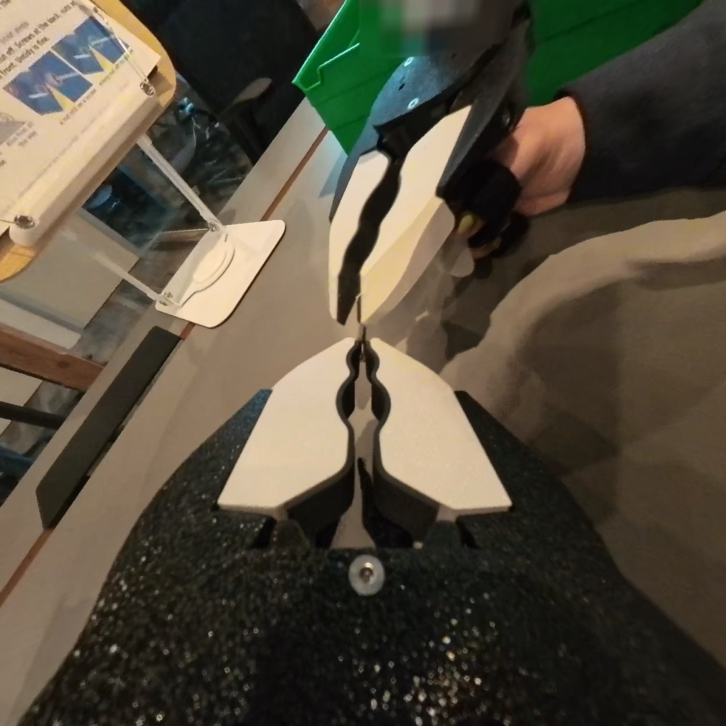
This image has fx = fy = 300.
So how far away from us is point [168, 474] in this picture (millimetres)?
283 millimetres.
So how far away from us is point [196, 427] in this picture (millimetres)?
295 millimetres.
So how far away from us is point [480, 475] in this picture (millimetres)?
70 millimetres.
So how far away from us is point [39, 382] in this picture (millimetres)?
2864 millimetres.
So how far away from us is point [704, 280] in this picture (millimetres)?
150 millimetres.
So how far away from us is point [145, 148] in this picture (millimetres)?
365 millimetres.
